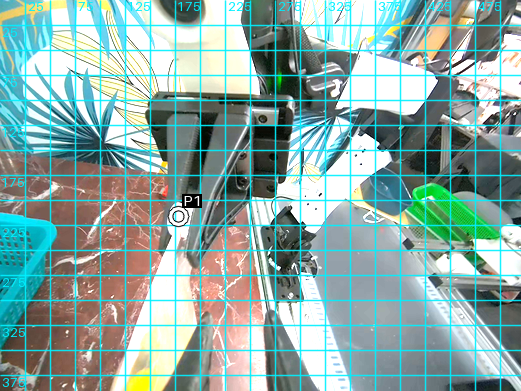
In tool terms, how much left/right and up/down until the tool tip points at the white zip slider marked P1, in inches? 1.2 in to the left, 1.1 in up
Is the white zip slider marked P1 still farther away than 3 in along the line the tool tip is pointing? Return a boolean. False
